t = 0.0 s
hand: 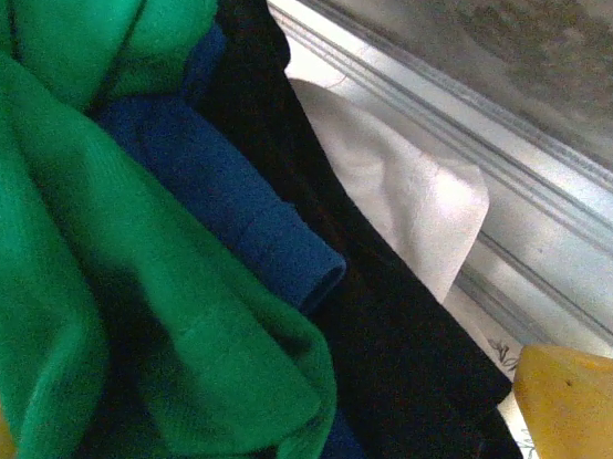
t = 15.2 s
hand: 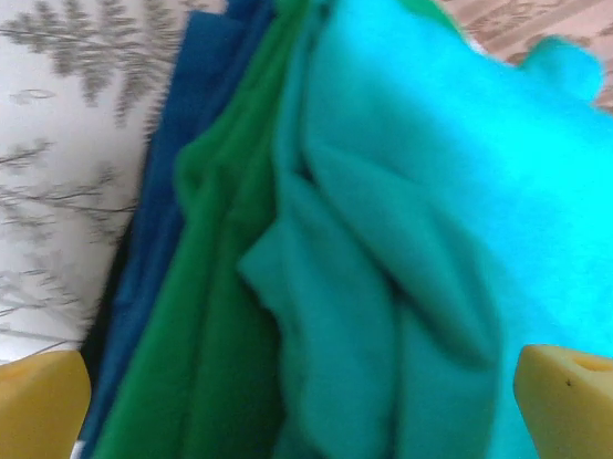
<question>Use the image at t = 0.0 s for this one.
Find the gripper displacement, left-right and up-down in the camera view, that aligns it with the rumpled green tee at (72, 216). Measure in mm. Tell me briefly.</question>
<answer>About 36 millimetres to the left and 42 millimetres up.</answer>
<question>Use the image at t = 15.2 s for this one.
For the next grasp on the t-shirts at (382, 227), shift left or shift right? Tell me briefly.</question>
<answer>Going by the photo, right.</answer>
